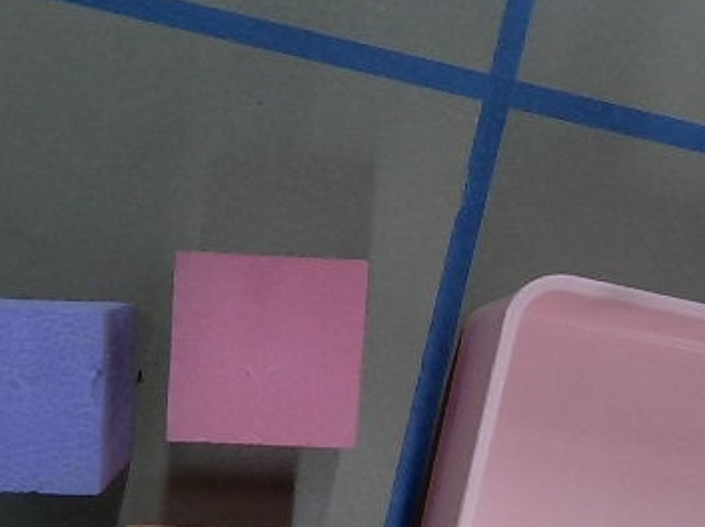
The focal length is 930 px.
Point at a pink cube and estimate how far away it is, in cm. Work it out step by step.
Location: (268, 326)
Endpoints: (172, 345), (360, 354)
Apparent size = sqrt((360 - 172)^2 + (354 - 345)^2) = 188 px
Actual size: about 5.8 cm
Depth = focal length * actual size / apparent size = 930 * 5.8 / 188 = 28.7 cm
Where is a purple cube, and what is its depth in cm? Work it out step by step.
Location: (18, 380)
Endpoints: (20, 491), (23, 299)
Apparent size = sqrt((23 - 20)^2 + (491 - 299)^2) = 192 px
Actual size: about 5.9 cm
Depth = focal length * actual size / apparent size = 930 * 5.9 / 192 = 28.6 cm
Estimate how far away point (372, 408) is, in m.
0.351
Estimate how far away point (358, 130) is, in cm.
34.1
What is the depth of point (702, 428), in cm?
35.7
